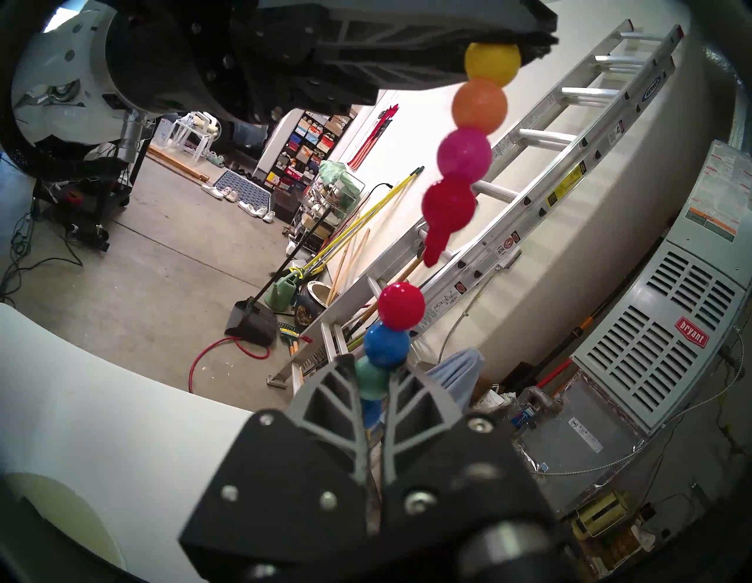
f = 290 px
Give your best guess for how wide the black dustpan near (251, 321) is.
30.7 cm, roughly.
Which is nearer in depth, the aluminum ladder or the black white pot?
Should be the aluminum ladder.
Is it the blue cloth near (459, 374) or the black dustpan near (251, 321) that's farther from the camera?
The black dustpan, I'd say.
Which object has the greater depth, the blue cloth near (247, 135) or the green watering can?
It would be the blue cloth.
